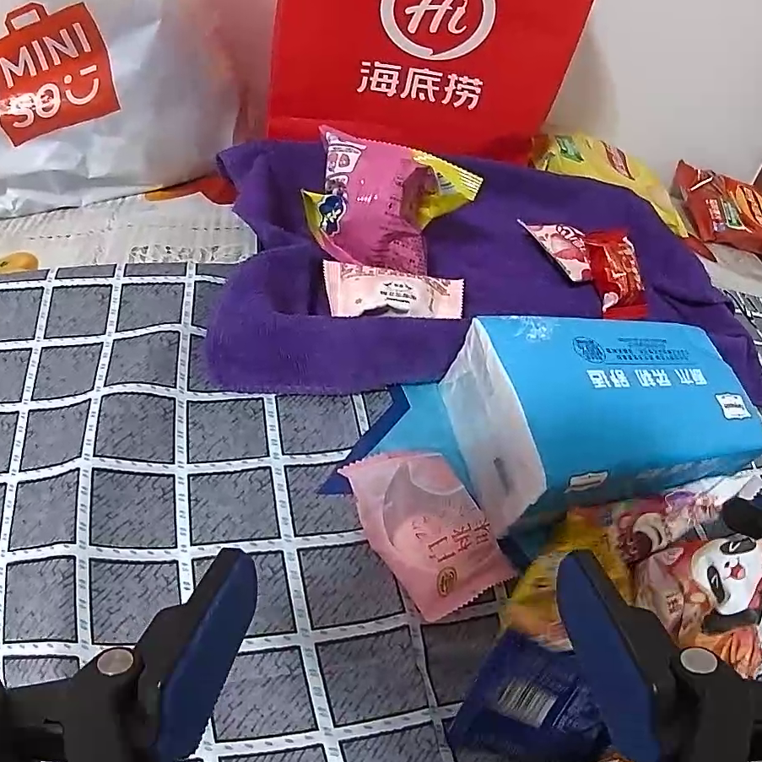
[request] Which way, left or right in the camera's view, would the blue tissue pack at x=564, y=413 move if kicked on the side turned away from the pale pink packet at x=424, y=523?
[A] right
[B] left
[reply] B
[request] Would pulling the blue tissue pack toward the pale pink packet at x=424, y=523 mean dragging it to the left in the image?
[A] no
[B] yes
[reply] B
